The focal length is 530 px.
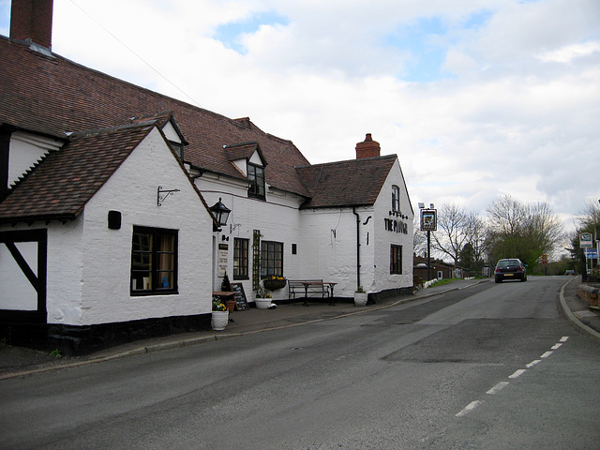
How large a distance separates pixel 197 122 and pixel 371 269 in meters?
9.41

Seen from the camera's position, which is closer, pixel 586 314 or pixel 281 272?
pixel 586 314

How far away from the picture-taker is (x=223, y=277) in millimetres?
18109

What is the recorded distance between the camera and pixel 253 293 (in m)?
20.0

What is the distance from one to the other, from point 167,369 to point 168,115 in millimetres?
8197

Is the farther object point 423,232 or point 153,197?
point 423,232

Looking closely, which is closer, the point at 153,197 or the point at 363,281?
the point at 153,197

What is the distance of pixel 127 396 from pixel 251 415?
2124 millimetres

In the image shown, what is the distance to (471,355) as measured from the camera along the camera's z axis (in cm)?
973

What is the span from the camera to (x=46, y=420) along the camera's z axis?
6.14 meters

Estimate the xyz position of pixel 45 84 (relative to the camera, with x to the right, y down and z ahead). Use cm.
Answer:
(-730, -402, 1514)

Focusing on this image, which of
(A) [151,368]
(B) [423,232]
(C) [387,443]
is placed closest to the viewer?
(C) [387,443]

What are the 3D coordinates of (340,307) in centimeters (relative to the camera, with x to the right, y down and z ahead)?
(161, 328, 2088)

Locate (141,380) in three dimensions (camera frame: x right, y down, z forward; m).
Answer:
(-2.48, 2.42, 8.24)

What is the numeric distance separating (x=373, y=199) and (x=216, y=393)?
16178 millimetres

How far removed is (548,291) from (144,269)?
21.6 meters

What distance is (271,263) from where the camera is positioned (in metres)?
21.5

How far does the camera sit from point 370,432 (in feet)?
17.8

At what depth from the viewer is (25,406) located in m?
6.79

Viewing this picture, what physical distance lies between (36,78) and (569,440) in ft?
51.0

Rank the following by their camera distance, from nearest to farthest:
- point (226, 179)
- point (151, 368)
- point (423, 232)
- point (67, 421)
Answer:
point (67, 421) → point (151, 368) → point (226, 179) → point (423, 232)

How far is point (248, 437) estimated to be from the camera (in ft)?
17.6

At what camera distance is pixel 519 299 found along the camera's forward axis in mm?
21891
